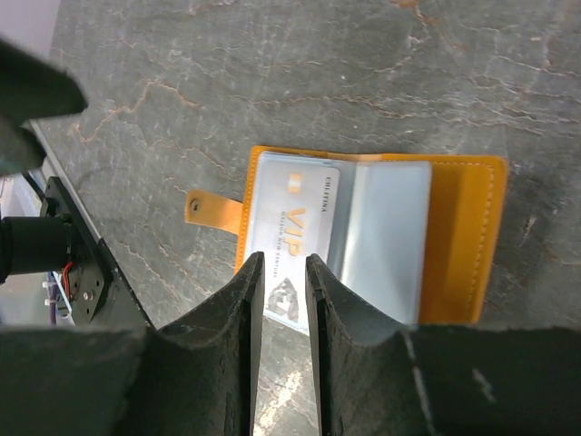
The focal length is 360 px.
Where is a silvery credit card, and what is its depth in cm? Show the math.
Location: (295, 186)
Edges: (277, 319), (300, 156)
Apparent size = sqrt((300 - 277)**2 + (319 - 156)**2) = 165 px
True size ~ 9.3 cm
Distance = focal length * true size / apparent size = 360 * 9.3 / 165 = 20.3 cm
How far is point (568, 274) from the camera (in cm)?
13.2
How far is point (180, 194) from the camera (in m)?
0.289
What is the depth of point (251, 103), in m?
0.238
